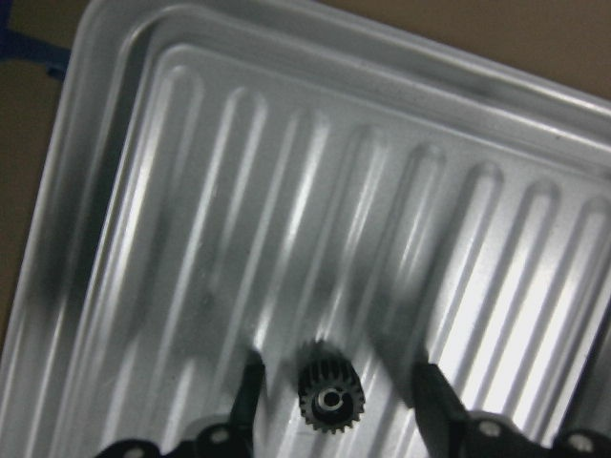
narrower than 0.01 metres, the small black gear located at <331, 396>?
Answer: no
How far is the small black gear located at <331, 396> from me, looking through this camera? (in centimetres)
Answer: 14.5 centimetres from the camera.
